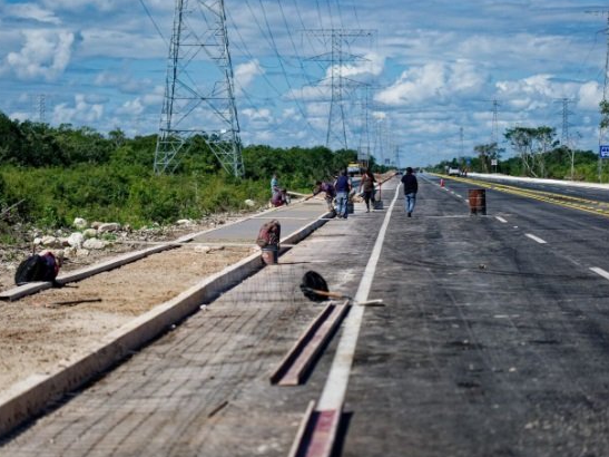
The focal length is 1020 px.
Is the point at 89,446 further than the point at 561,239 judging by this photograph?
No

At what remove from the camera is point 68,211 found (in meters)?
33.8

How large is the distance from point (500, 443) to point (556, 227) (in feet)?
76.1

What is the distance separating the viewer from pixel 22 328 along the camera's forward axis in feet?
36.5

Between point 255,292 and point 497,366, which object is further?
point 255,292

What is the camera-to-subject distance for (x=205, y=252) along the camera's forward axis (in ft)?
70.6

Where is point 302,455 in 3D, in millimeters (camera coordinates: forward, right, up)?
(6127, -13, -1353)

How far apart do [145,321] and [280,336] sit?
144 centimetres

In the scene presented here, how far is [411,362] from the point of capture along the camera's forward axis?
903cm

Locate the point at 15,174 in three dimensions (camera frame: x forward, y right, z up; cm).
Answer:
(4048, -1139, 213)

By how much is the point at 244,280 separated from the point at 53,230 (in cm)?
1459

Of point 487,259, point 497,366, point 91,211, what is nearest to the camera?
point 497,366

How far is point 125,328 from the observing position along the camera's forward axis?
34.5ft

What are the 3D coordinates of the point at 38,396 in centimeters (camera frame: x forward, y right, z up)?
(774, -200, -126)

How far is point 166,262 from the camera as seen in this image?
19.3m

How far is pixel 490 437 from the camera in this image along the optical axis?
6.52m

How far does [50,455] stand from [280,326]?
206 inches

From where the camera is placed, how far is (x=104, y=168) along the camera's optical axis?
51105 mm

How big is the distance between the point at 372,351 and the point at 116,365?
2.38 m

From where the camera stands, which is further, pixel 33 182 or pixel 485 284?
pixel 33 182

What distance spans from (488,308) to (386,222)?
2115cm

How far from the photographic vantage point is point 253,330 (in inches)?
443

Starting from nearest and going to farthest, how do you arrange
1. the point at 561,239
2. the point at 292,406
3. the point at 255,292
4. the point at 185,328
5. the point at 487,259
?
the point at 292,406 → the point at 185,328 → the point at 255,292 → the point at 487,259 → the point at 561,239
